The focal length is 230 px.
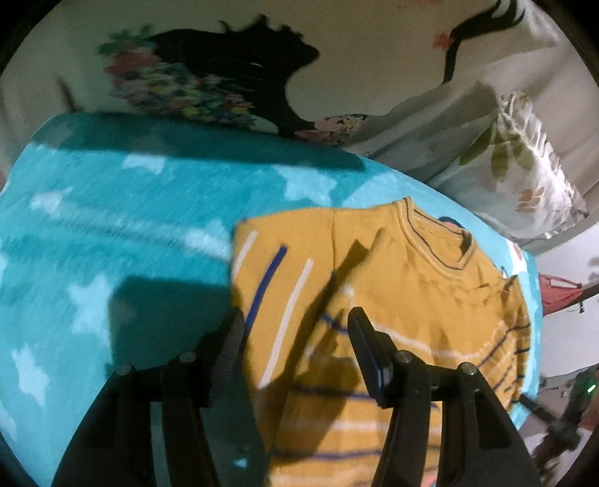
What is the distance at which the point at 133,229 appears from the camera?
0.133m

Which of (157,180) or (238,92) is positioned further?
(157,180)

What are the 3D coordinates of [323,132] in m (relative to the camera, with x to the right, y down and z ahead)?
(0.026, -0.113, 0.197)

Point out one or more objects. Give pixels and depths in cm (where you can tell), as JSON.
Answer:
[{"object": "yellow sweater", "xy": [393, 300], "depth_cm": 16.6}, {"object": "floral pillow", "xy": [517, 176]}, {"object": "printed cushion", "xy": [225, 85], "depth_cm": 11.9}]

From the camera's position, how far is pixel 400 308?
0.543 feet

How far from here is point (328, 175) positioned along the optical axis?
0.710 feet

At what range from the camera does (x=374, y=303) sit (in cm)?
15.9

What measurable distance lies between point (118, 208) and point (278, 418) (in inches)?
7.21

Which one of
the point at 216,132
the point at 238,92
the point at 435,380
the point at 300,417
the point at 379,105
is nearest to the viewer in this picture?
the point at 435,380

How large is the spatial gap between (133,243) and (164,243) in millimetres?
25

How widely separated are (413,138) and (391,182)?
9.6 cm

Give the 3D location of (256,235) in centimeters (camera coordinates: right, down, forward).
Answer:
(-2.6, -1.0, 14.6)

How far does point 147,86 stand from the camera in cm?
10.6

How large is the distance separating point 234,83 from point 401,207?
191 mm

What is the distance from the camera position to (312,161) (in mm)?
214

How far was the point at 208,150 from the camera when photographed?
7.03 inches

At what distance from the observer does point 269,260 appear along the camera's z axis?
146mm

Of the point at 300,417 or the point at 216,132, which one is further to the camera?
the point at 216,132
